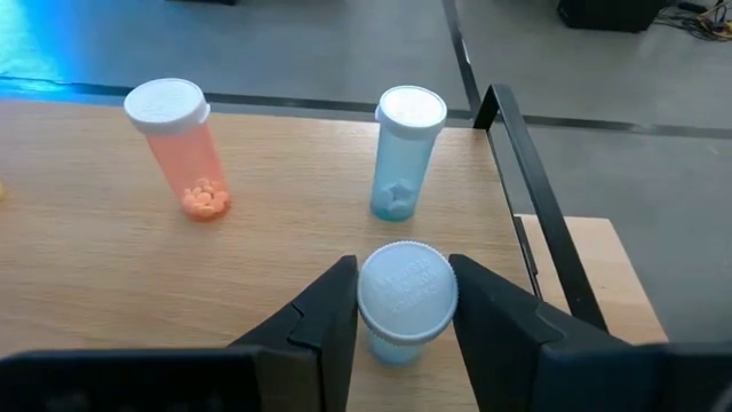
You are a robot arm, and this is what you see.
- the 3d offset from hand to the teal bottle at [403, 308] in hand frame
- 0.3 cm to the left, then 0.2 cm down, then 1.6 cm back
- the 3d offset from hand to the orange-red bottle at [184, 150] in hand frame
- 8.3 cm to the left, then 2.6 cm up, then 4.4 cm forward
